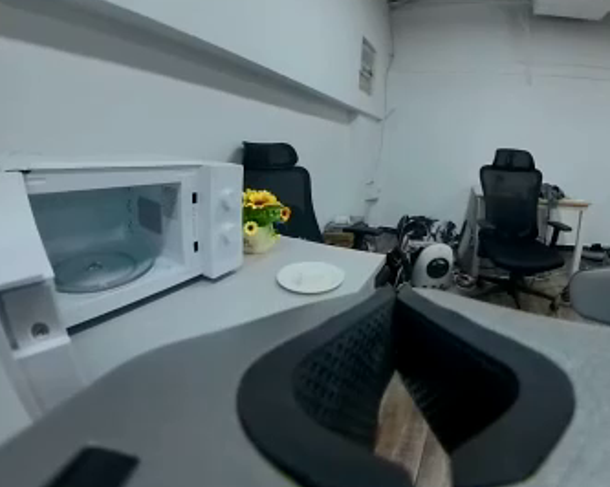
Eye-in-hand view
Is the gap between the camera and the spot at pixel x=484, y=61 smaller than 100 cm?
No

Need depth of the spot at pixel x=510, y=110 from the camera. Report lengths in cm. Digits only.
217

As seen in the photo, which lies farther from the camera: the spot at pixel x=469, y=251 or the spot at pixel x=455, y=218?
spot at pixel x=455, y=218

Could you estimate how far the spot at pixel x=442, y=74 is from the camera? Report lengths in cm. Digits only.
246

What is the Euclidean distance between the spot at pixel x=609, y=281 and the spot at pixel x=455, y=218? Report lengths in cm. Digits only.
319

